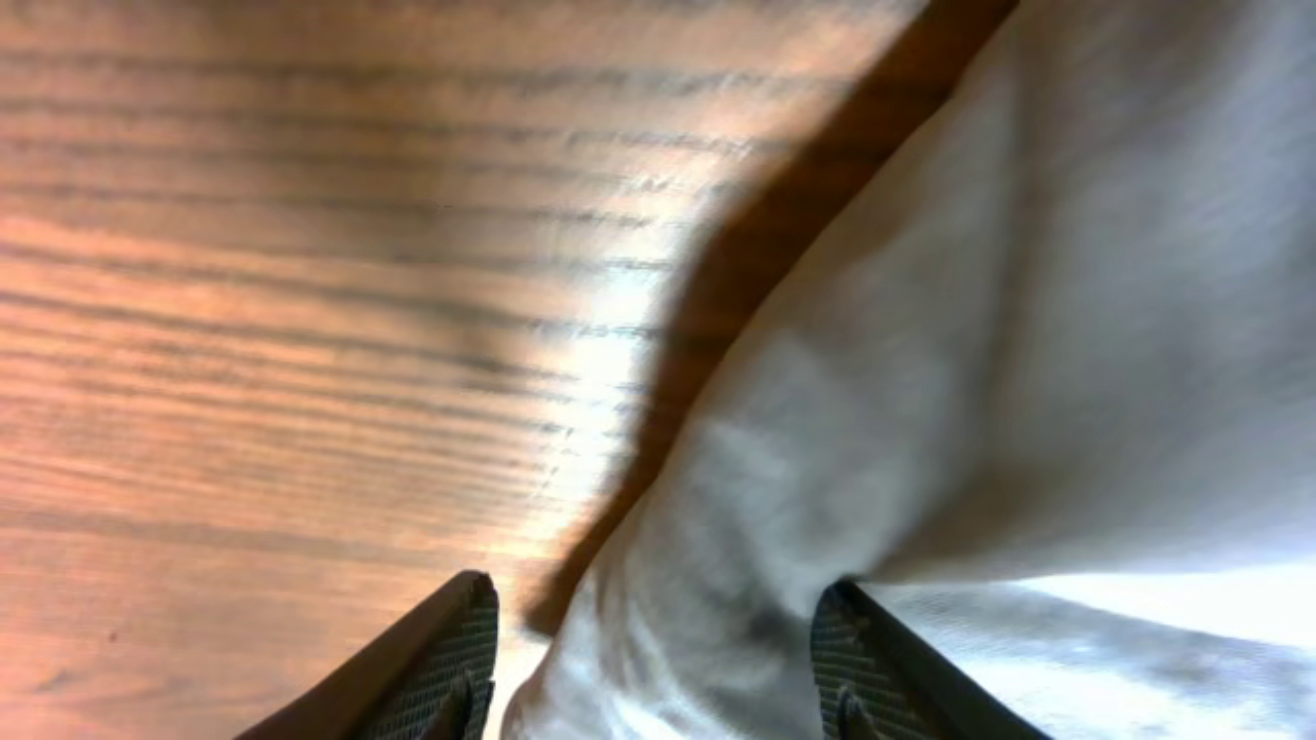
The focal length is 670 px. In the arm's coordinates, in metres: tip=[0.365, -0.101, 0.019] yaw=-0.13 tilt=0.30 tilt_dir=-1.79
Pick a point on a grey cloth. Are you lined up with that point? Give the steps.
Grey cloth: at (1008, 403)
Spot straight below the gripper: (657, 523)
Gap right in the image ≈ 0.045 m
Gap up in the image ≈ 0.029 m
Image right, in the arm's axes = (cos(yaw), sin(yaw)) = (cos(-0.13), sin(-0.13)) = (0.992, -0.130)
Image up, in the arm's axes = (-sin(yaw), cos(yaw)) = (0.130, 0.992)
Move = gap right · image right + gap up · image up = 0.045 · (0.992, -0.130) + 0.029 · (0.130, 0.992) = (0.048, 0.023) m
Target = tip + move = (0.365, -0.101) + (0.048, 0.023) = (0.413, -0.078) m
Length of the move = √(0.048² + 0.023²) = 0.053 m
Lined up (within 0.02 m)? 0.053 ≥ 0.02, so no
